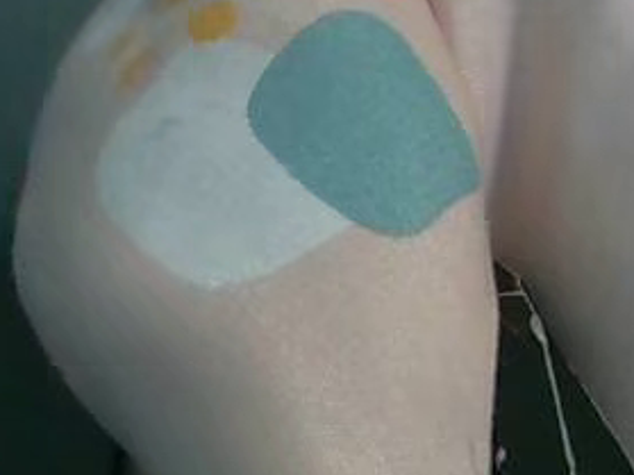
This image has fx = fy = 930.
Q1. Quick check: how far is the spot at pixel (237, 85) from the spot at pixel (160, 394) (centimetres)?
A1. 2.6 centimetres

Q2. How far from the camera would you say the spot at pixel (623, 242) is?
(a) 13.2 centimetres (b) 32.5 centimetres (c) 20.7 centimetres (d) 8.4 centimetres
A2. (d)

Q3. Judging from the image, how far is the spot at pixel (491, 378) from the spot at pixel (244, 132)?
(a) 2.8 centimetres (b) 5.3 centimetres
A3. (a)

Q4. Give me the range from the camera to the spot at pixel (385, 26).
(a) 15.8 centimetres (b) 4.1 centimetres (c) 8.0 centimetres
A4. (c)

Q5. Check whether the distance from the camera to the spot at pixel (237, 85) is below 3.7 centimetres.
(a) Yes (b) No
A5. (b)

